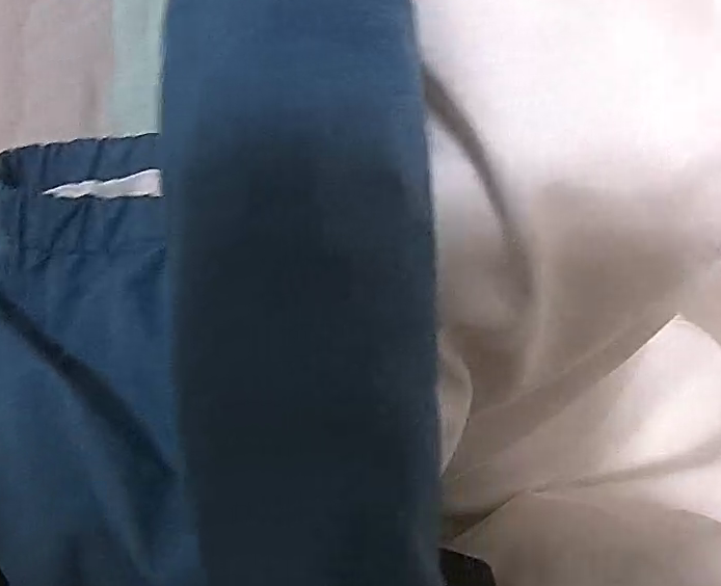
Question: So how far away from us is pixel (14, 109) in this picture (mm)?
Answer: about 382 mm

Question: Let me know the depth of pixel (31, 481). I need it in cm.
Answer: about 26 cm

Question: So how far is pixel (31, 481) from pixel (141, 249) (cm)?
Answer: about 12 cm

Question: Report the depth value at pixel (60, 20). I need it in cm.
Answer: about 40 cm

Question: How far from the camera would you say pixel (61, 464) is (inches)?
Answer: about 10 in

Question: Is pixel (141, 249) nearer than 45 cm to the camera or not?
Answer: yes

